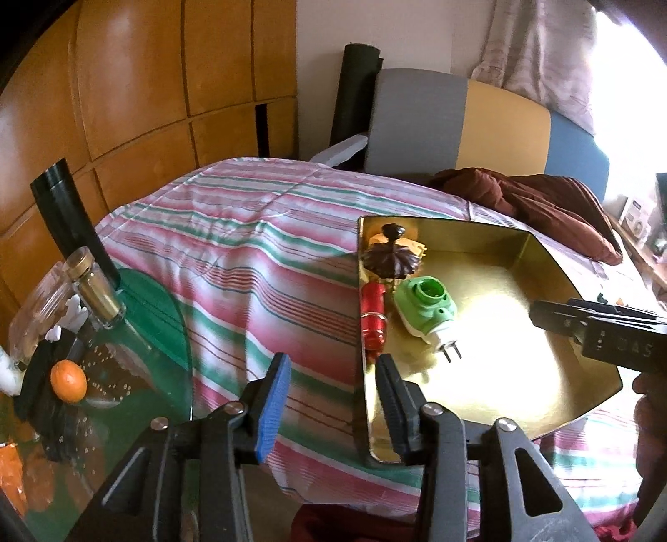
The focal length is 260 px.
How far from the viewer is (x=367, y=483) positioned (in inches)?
5.93

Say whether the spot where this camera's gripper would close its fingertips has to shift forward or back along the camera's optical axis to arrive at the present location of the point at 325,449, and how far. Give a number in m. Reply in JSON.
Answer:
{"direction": "forward", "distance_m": 0.039}

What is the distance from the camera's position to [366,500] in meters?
0.142

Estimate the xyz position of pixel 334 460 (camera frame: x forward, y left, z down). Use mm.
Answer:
(164, -3, 128)

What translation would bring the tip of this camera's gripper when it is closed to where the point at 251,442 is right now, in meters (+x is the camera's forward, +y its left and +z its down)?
(-0.067, 0.024, 0.010)

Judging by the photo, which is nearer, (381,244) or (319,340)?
(319,340)

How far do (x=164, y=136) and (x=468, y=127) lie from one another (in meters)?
1.094

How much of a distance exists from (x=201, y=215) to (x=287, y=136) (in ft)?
3.407

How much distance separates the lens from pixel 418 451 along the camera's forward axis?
6.3 centimetres

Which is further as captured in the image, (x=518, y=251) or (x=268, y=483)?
(x=518, y=251)

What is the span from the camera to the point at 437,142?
830mm

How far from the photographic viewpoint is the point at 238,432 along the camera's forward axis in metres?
0.068

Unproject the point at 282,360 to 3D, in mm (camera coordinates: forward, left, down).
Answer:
(107, 21, 30)

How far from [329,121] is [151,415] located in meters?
1.473

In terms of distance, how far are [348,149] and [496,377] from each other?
843 mm

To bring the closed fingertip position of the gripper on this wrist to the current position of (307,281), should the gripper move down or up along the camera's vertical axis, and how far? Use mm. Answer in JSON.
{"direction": "up", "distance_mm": 47}

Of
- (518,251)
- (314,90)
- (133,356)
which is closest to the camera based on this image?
(133,356)

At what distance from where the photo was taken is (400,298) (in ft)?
0.766

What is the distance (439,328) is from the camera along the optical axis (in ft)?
0.668

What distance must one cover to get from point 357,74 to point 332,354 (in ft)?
3.959

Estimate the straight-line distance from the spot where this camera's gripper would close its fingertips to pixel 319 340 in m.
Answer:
0.113

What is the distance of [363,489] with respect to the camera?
0.484ft

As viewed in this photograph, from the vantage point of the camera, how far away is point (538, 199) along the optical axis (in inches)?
16.83

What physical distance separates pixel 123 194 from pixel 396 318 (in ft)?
2.620

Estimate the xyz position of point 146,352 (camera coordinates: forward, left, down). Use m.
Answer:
(0.223, 0.204, 0.067)

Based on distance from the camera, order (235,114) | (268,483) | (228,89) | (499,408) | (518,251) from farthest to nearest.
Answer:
(235,114), (228,89), (518,251), (499,408), (268,483)
